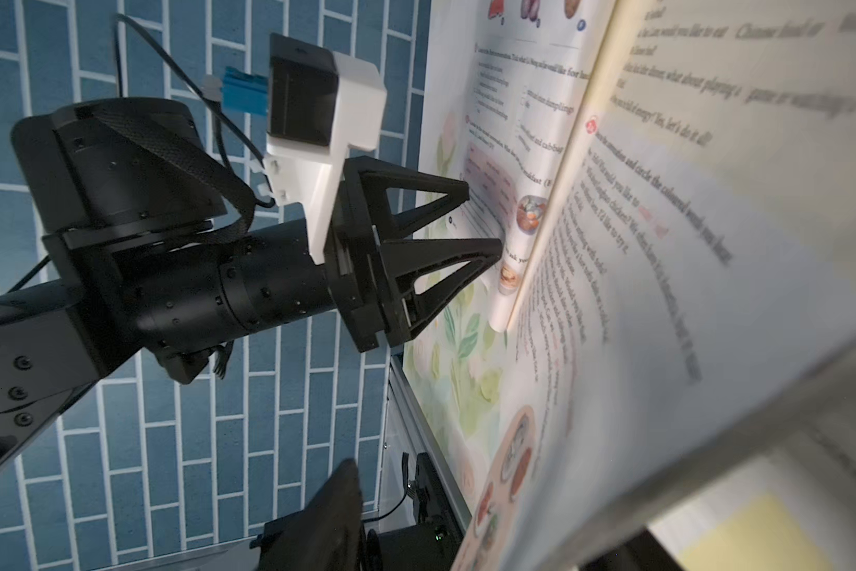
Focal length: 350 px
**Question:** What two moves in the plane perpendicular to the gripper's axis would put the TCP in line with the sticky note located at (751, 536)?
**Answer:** 0.084 m to the right and 0.021 m down

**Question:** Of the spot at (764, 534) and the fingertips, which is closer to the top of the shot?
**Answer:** the fingertips

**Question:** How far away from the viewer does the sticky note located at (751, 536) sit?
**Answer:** 0.100 m

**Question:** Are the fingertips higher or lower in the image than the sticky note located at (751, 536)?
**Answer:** higher

